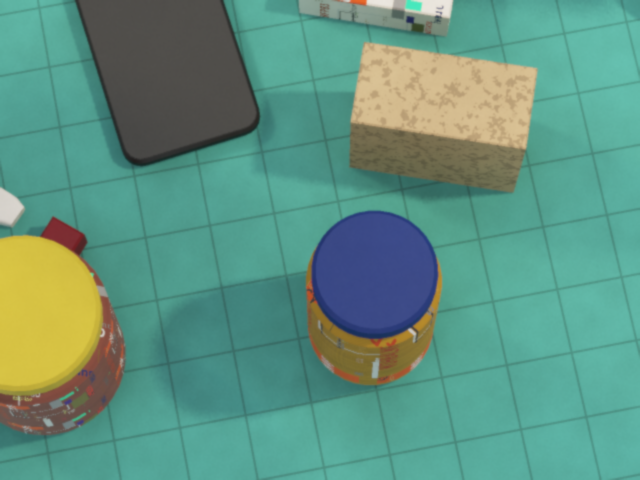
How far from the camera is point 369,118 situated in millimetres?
1083

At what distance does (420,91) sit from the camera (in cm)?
108.6

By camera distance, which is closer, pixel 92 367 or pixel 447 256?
pixel 92 367

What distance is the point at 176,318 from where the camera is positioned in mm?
1136

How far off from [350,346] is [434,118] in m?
0.12

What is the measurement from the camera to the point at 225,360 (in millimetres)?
1131

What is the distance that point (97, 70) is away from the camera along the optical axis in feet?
3.81

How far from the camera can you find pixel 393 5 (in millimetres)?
1148

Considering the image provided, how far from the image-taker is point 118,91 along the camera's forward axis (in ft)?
3.79

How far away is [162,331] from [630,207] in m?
0.24

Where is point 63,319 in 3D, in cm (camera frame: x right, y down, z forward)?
(-11.6, 3.6, 102.9)

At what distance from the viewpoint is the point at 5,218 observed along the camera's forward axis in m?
1.14

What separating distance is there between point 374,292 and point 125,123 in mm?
196

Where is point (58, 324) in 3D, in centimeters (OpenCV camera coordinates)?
(-11.8, 3.8, 102.9)

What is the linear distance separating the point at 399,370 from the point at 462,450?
54mm

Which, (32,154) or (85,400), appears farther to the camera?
(32,154)
